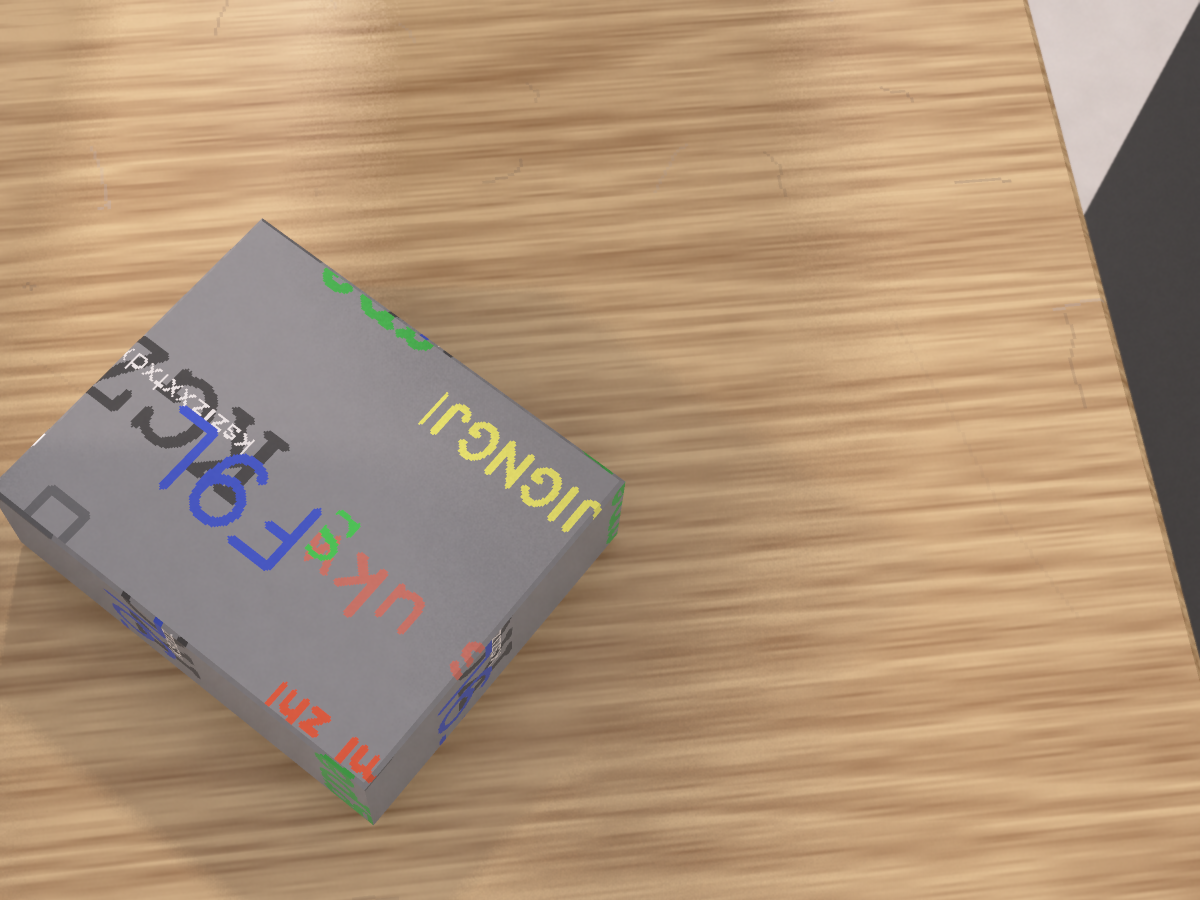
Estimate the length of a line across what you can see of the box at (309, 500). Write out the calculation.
Actual span ≈ 9.1 cm
Opposite edges: (126, 353), (509, 661)
Span in pixels = √((509 - 126)² + (661 - 353)²) = 491 px
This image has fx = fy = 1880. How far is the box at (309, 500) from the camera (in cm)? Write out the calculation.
Depth = focal length · actual span / span in pixels = 1880 · 9.1 / 491 = 34.8 cm
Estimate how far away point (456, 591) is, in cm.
33.1
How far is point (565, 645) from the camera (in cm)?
35.7
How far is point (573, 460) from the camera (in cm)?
34.3
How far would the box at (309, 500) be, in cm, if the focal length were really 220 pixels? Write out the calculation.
Depth = focal length · actual span / span in pixels = 220 · 9.1 / 491 = 4.1 cm
